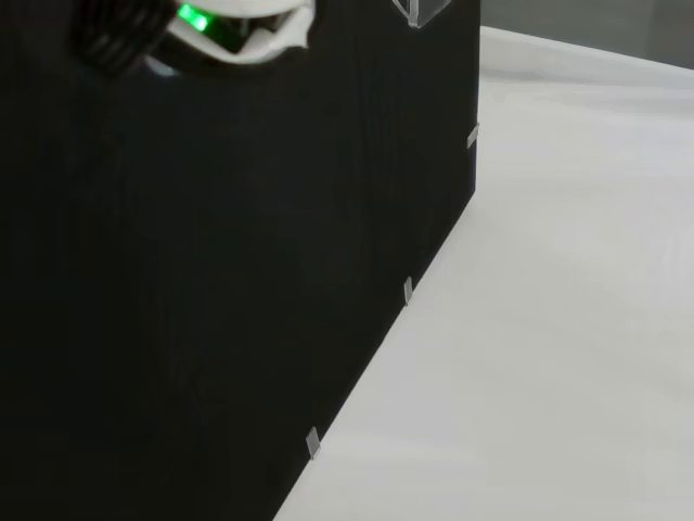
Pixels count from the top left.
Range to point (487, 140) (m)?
Around 1.188 meters.

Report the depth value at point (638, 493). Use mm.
719 millimeters.

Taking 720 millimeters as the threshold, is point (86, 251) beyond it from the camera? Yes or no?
no

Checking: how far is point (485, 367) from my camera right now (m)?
Maybe 0.848 meters.

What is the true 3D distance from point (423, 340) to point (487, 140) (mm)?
About 466 millimeters, straight-line.

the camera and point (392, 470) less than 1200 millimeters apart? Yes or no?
yes

